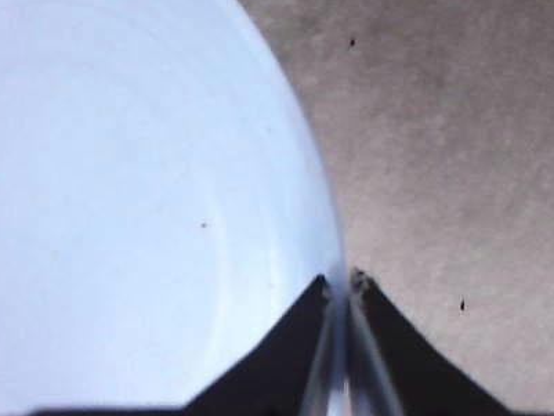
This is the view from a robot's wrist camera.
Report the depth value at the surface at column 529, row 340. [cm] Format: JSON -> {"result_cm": 33.7}
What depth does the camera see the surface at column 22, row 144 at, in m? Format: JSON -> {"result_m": 0.192}
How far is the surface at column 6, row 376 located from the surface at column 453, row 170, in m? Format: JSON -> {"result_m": 0.239}
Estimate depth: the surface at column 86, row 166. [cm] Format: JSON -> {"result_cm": 18.7}
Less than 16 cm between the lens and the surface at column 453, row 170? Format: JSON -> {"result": false}
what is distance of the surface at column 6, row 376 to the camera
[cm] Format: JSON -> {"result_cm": 21.1}
